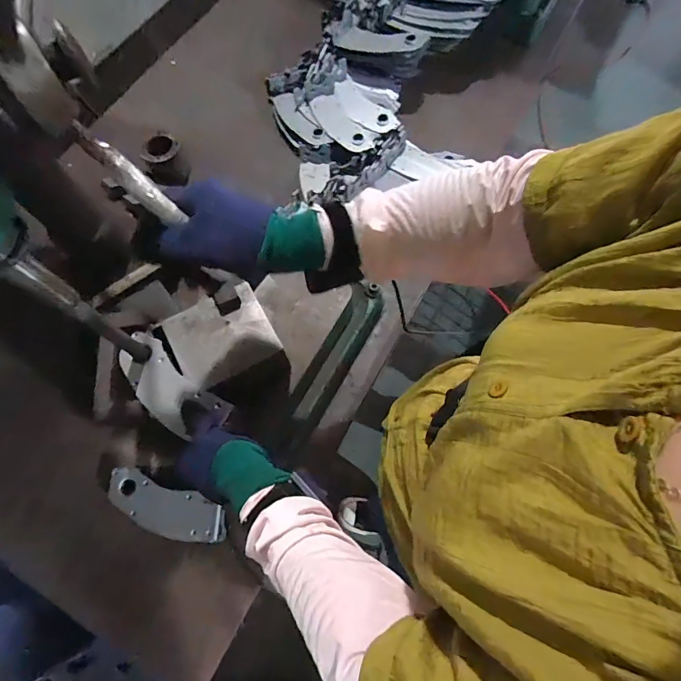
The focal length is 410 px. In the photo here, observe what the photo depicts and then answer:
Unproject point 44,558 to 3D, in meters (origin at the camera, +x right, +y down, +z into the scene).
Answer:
(-0.419, 0.309, 0.578)

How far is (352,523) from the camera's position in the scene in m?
1.214

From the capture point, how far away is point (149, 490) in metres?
0.577

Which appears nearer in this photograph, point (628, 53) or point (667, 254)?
point (667, 254)

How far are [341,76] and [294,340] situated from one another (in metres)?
0.570

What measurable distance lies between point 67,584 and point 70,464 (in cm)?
16.7

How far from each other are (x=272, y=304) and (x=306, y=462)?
2.542 ft

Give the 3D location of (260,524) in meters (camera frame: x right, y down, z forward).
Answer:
(-0.076, 0.173, 0.383)

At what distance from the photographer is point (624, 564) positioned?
17.2 cm

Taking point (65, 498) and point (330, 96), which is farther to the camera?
point (330, 96)

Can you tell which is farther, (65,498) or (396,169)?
(396,169)

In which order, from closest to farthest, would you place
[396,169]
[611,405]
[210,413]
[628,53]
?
[611,405] → [210,413] → [396,169] → [628,53]

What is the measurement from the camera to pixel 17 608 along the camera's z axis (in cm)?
87.5

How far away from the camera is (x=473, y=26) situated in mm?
823

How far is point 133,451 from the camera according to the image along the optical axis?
645 millimetres

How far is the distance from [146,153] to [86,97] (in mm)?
624

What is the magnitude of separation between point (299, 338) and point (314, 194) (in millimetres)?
288

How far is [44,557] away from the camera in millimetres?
579

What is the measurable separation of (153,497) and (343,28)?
946 mm

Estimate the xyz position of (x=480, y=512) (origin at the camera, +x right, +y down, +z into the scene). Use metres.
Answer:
(0.079, 0.097, 0.230)

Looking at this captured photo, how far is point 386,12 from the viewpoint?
830mm

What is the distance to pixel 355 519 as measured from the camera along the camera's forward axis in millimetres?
1225

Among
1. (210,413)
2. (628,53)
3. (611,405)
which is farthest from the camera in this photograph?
(628,53)
